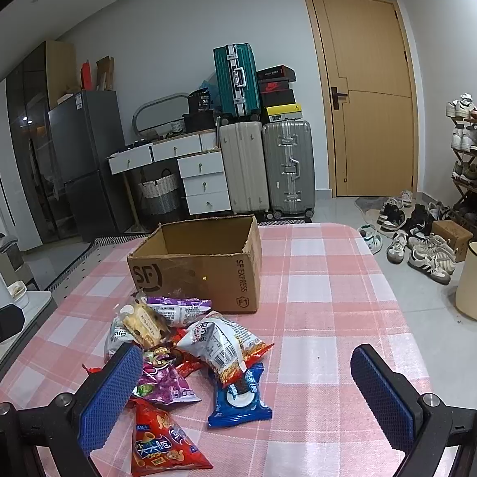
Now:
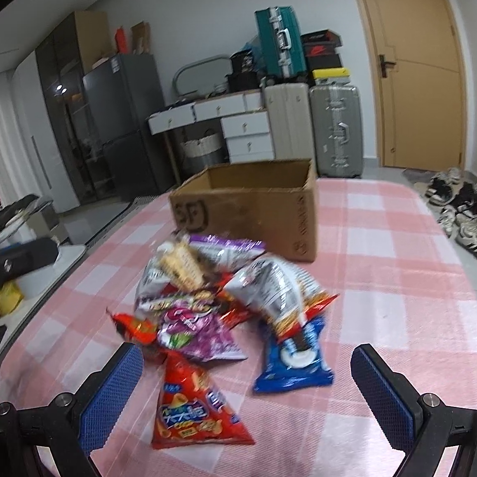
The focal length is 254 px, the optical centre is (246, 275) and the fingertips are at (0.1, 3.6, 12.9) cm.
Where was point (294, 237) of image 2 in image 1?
[237, 293]
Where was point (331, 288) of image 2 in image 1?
[270, 337]
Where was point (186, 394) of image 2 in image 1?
[153, 431]
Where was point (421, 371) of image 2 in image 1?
[349, 402]
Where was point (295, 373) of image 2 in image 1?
[239, 411]
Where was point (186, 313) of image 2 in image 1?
[148, 368]
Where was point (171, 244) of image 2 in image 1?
[131, 306]
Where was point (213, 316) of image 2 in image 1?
[170, 368]
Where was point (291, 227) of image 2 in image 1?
[234, 285]
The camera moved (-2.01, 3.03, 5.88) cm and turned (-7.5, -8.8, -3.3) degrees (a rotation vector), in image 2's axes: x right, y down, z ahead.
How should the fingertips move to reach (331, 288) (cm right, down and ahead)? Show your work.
In image 1: (270, 337)
Lens distortion: too large to triangulate
Depth by eye: about 32.7 cm
Right of the camera: about 11.4 cm
Down from the camera: about 1.8 cm
From the fingertips = (right, down, depth) - fingertips = (11.4, 1.8, 32.7) - (0.1, 3.6, 12.9) = (11.3, -1.8, 19.8) cm
Between the fingers? no
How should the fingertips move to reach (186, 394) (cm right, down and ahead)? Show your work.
In image 1: (153, 431)
Lens distortion: too large to triangulate
Depth by eye: about 17.8 cm
Right of the camera: about -4.6 cm
Down from the camera: about 9.2 cm
From the fingertips = (right, down, depth) - fingertips = (-4.6, 9.2, 17.8) - (0.1, 3.6, 12.9) = (-4.7, 5.6, 4.9) cm
Between the fingers? no
